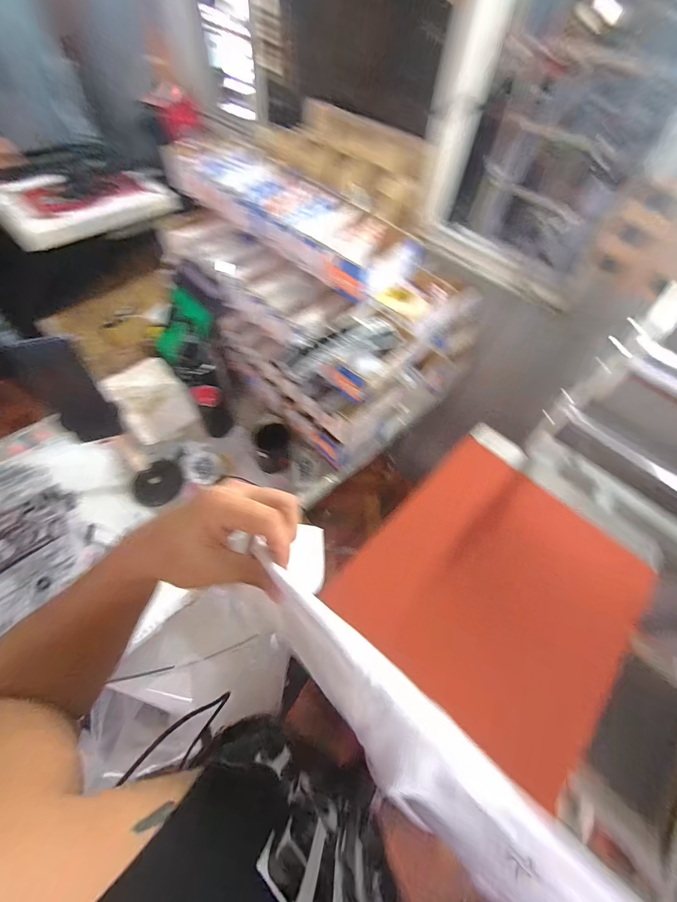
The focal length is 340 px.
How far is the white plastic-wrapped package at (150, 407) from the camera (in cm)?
81.8
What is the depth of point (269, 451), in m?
0.76
